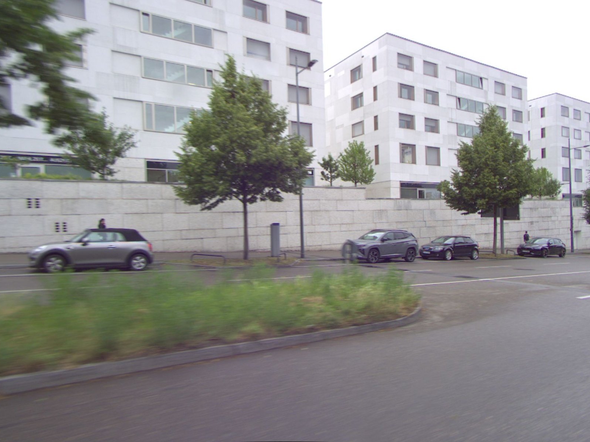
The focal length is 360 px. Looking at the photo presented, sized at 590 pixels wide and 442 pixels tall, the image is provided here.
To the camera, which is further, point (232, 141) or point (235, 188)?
point (235, 188)

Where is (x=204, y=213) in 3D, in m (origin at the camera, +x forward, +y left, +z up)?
(21.32, 5.33, 0.46)

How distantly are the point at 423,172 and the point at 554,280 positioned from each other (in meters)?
28.6

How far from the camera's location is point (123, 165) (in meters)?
23.4

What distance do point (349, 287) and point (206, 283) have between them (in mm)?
2642

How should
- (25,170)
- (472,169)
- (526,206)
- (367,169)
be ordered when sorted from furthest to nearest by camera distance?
(526,206) > (367,169) > (472,169) > (25,170)

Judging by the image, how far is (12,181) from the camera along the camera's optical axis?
650 inches

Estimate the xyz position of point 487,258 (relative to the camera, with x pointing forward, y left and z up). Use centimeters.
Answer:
(2326, -1215, -225)

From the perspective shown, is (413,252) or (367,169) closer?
(413,252)

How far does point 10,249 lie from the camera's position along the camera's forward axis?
16249 mm

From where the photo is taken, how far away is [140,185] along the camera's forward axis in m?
19.4

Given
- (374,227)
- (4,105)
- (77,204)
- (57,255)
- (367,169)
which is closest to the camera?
(4,105)

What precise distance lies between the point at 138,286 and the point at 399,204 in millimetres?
26722

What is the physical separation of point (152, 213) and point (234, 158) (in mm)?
7888

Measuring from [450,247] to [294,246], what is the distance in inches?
379

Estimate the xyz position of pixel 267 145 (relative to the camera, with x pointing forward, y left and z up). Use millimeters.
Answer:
(14490, 1097, 2901)

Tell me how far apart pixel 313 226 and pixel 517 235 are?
87.2 ft

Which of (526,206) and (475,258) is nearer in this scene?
(475,258)

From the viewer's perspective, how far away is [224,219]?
71.8 ft

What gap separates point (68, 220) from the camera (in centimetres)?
1765

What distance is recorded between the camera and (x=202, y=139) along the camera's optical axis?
15.3m

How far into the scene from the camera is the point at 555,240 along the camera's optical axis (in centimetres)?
4374

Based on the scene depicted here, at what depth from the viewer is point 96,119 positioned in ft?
19.2
